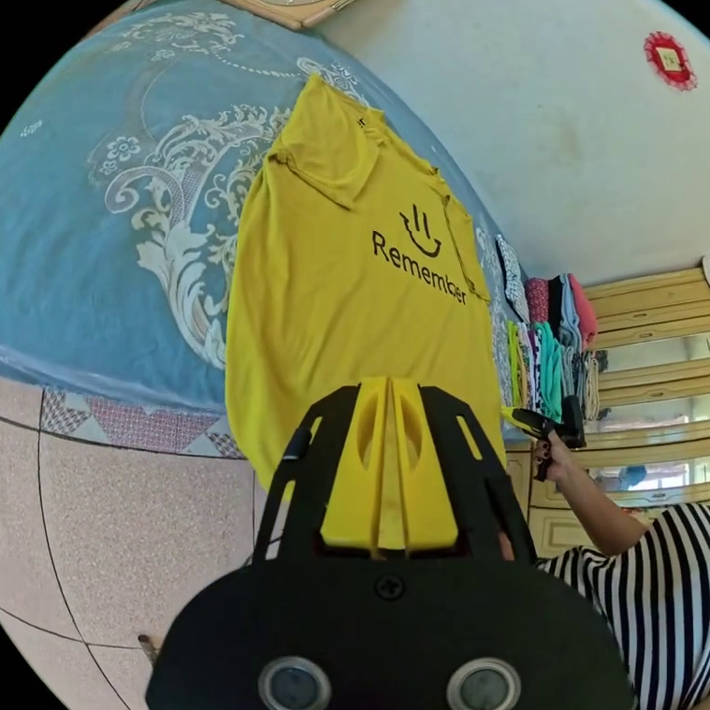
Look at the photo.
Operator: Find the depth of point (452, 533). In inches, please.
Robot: Estimated at 2.1 in.
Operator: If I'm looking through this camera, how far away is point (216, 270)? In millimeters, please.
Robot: Its depth is about 215 mm.
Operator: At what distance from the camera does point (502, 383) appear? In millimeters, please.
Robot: Estimated at 689 mm.
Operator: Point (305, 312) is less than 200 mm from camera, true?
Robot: No.
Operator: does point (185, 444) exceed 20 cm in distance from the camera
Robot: Yes.
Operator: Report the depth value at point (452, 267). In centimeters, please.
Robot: Maybe 56.7 cm.
